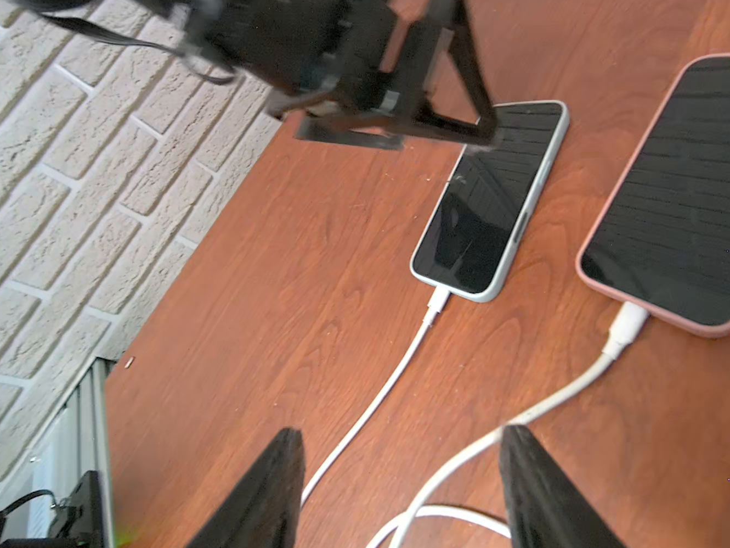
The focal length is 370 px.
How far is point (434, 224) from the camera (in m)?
0.29
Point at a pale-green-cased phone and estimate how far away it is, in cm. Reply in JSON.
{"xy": [489, 195], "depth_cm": 27.5}
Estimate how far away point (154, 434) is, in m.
0.39
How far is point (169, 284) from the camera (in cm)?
61.5
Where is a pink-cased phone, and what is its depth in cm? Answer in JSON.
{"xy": [717, 189], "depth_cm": 18.8}
